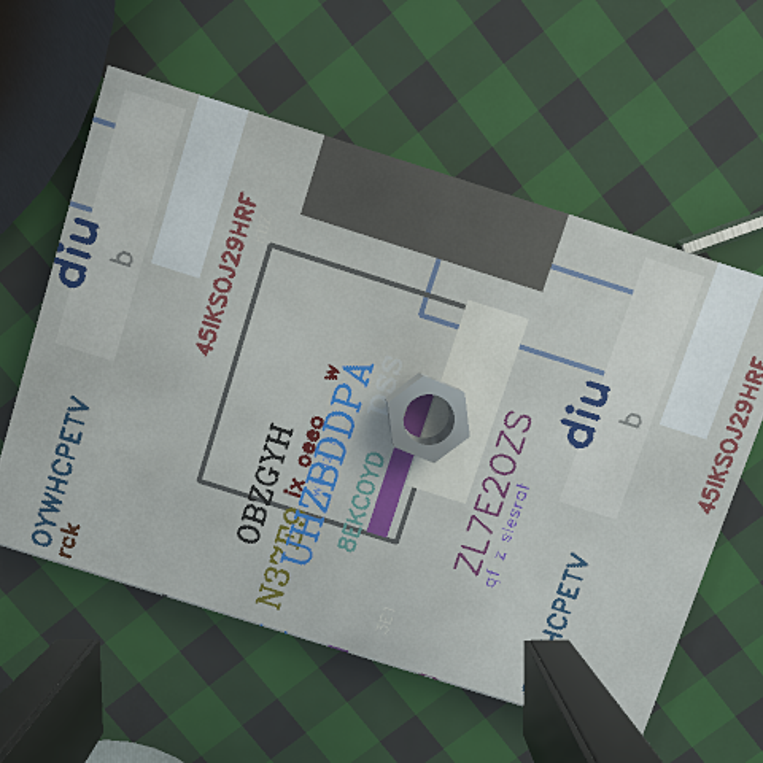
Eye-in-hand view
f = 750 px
Horizontally speaking, is the surface at 601,444 right of the tool tip? (Y/N)
Y
With a tolerance of 1.5 inches, is the gripper pointed at the book? (Y/N)
N
For the gripper to line up with the nut, what vertical move in the gripper's own frame is needed?
up 1.7 inches
Is the pointing axis of your fingers within 1 inch of the surface at 94,375? (Y/N)
N
Would the gripper have to move left or right to meet the nut?
right
wrist view, how much up or down to line the jaws with the surface at 601,444?
up 1.6 inches
